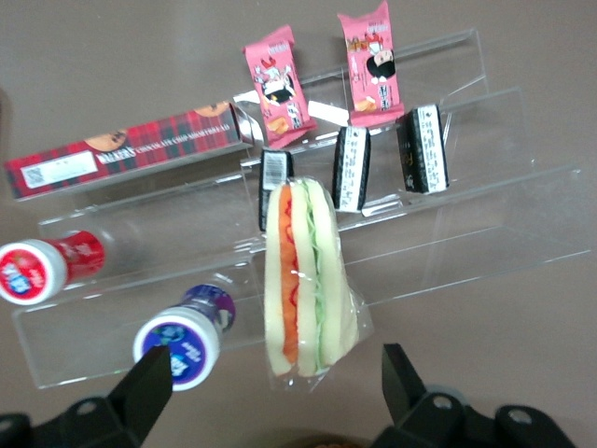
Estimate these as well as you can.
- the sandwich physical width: 5.5 centimeters
